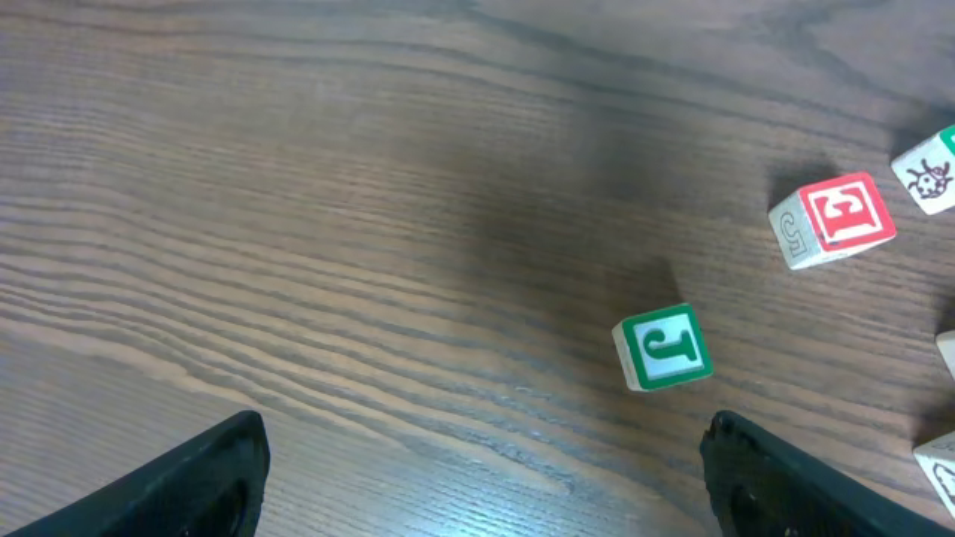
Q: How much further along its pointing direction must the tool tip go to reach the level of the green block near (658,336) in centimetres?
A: The axial distance from the jaws to the green block near (658,336) is 9.4 cm.
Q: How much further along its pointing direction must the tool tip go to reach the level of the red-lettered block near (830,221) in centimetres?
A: The axial distance from the jaws to the red-lettered block near (830,221) is 11.6 cm.
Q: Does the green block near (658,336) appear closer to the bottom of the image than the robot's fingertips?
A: No.
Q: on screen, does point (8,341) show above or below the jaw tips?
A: Point (8,341) appears above the jaw tips in the photo.
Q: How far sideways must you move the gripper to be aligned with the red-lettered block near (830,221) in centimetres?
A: Measured left/right from the fingertips, the red-lettered block near (830,221) sits 14.5 cm right.
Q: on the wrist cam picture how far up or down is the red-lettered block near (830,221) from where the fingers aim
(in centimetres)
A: In end-effector coordinates, the vertical delta from the gripper's pointing axis to the red-lettered block near (830,221) is 0.3 cm up.
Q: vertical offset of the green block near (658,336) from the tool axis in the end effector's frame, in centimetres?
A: The up/down move of the end effector in its own frame that lines it up with the green block near (658,336) is 3.9 cm down.
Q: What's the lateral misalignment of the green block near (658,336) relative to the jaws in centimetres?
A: Relative to the jaws, the side-to-side position of the green block near (658,336) is 7.3 cm right.
